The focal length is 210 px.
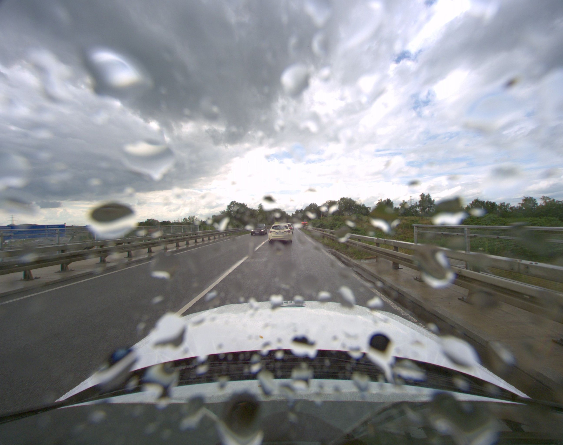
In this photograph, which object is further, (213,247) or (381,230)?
(381,230)

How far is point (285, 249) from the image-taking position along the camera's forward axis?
12.0 m

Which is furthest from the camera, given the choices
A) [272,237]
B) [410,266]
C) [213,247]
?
[272,237]

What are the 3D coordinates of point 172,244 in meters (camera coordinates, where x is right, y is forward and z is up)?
(-7.74, 14.43, -1.60)

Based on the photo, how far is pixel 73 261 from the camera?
6.49m

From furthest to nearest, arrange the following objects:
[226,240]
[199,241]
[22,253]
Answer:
[226,240]
[199,241]
[22,253]

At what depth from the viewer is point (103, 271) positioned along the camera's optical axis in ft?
24.7

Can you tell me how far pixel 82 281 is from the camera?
5.74m

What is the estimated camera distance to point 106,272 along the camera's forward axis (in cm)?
688

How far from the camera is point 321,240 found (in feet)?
56.3

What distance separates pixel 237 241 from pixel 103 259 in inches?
416

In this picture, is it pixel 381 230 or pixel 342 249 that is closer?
pixel 342 249

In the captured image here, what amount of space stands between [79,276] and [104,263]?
1.48m

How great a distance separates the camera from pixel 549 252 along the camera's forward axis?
54.5 m

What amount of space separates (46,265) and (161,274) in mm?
2949

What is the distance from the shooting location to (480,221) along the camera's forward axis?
74.9 meters

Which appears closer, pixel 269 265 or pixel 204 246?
pixel 269 265

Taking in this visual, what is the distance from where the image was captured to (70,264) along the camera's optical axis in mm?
6853

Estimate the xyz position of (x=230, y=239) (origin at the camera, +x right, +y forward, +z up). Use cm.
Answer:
(-503, 1928, -169)

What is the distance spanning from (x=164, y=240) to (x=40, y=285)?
6.15 m

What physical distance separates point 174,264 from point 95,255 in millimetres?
2524

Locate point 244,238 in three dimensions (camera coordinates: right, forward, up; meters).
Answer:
(-4.18, 21.72, -1.73)

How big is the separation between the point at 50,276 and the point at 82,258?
0.94 meters
